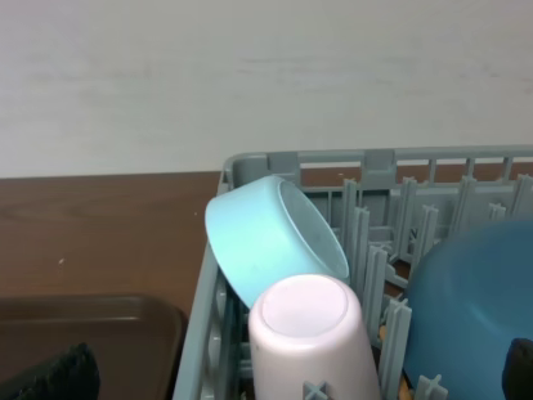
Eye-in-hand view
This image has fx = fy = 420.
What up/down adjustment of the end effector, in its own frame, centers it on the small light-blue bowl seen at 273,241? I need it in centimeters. down by 4.2
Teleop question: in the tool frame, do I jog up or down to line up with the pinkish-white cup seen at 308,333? down
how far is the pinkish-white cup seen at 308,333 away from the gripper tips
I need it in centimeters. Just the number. 10.3
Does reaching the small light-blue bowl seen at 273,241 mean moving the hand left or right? left
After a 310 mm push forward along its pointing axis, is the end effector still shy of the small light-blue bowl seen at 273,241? no
